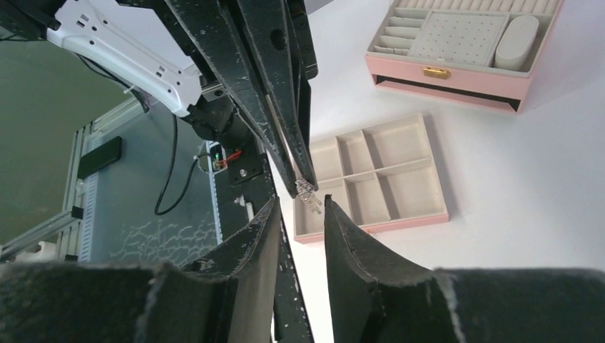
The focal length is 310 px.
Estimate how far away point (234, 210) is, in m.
0.56
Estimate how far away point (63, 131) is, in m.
0.95
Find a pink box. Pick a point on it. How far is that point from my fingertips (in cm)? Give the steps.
Where the fingertips would meet: pixel (301, 206), depth ≈ 14.9 cm
Pink box: pixel (477, 83), depth ≈ 41.8 cm
Ahead = object depth - fingertip depth = 41.8 - 14.9 = 26.9 cm
Right of the fingertips ≈ 23.8 cm
Down from the fingertips ≈ -13.7 cm
Straight-line distance = sqrt(ahead^2 + right^2 + down^2) = sqrt(26.9^2 + 23.8^2 + (-13.7)^2) = 38.4 cm
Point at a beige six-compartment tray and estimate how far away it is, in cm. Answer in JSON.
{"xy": [374, 161], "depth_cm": 48.9}
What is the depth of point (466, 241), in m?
0.40
